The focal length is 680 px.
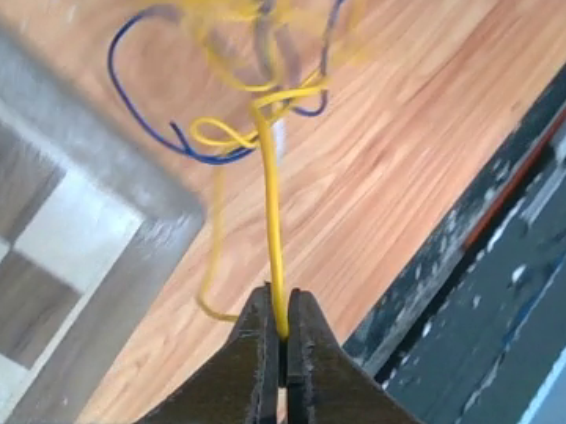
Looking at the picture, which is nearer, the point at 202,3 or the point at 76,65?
the point at 76,65

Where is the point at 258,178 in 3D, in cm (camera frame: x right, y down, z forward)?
(-1.1, -1.5, 30.7)

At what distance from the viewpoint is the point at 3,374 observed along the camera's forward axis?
0.223 m

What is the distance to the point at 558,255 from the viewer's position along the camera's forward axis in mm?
452

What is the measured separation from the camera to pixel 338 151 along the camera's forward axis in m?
0.333

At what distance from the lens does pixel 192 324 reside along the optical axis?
293mm

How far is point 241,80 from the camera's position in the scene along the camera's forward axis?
29.6cm

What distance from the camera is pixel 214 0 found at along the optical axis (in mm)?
284

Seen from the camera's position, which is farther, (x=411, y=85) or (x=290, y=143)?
(x=411, y=85)

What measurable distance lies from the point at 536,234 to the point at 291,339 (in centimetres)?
36.5

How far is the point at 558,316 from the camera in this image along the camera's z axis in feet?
1.496

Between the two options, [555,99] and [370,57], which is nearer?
[370,57]

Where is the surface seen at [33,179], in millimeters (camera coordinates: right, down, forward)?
(-81, -10, 223)

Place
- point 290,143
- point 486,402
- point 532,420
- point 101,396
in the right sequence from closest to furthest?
point 101,396 < point 290,143 < point 486,402 < point 532,420

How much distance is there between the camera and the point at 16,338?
0.736ft

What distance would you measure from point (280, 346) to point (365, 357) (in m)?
0.268

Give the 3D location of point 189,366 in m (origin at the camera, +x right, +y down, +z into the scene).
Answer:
(-0.041, 0.067, 0.295)

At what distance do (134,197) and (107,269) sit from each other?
0.090 ft

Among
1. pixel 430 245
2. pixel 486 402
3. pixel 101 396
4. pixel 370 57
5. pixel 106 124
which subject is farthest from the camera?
pixel 486 402

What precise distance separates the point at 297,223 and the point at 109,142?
0.369 ft

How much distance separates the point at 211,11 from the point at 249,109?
44 millimetres

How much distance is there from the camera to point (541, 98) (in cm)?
43.1

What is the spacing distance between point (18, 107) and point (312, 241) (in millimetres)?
156
